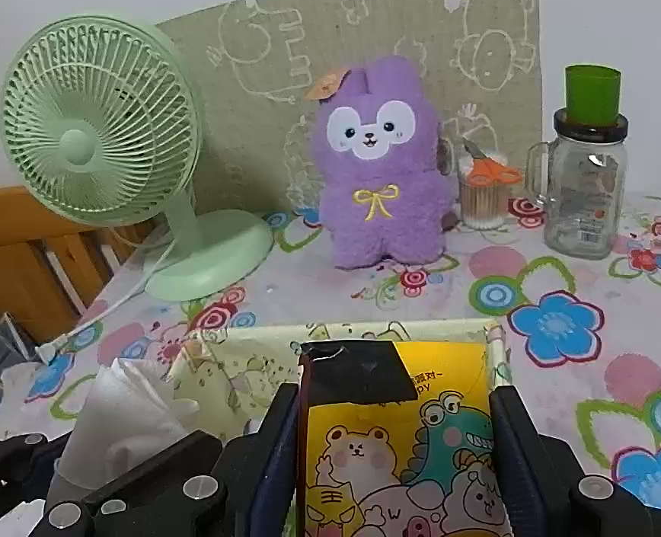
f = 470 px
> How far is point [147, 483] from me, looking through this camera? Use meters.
About 0.114 meters
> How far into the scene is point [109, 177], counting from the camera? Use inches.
About 15.2 inches
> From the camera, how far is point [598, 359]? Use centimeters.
About 32.0 centimeters
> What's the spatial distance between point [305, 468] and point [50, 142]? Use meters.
About 0.399 meters
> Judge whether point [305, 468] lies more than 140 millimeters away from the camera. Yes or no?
No
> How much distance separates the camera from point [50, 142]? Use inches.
About 14.3 inches
